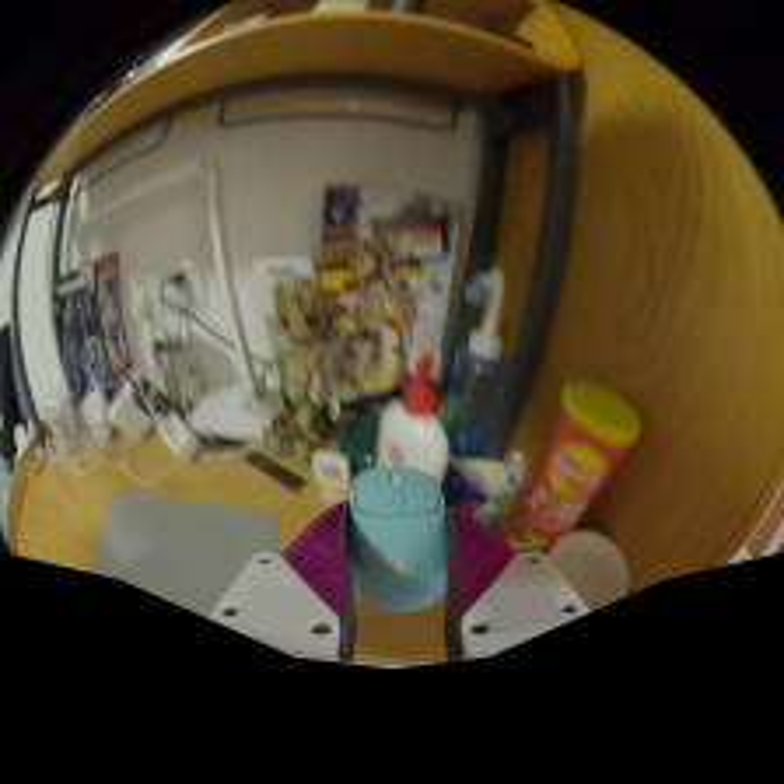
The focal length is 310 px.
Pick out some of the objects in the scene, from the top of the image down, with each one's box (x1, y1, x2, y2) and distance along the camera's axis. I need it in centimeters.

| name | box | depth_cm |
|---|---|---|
| white desk lamp | [189, 161, 270, 441] | 44.1 |
| clear pump bottle | [438, 270, 508, 455] | 39.0 |
| white bottle | [378, 357, 448, 483] | 26.0 |
| red chip canister | [500, 382, 640, 550] | 17.0 |
| dark green bowl | [340, 410, 382, 472] | 40.8 |
| white power adapter | [158, 413, 200, 462] | 35.2 |
| white cup | [550, 528, 630, 609] | 21.1 |

